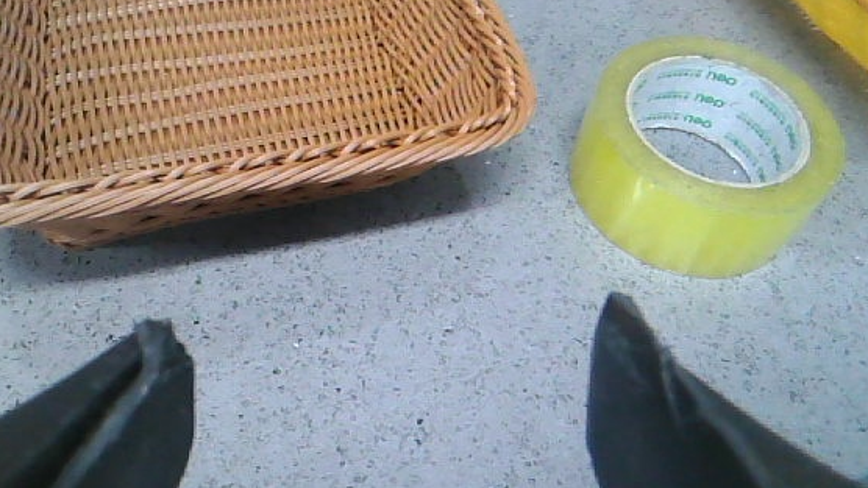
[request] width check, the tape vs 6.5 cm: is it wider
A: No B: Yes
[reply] B
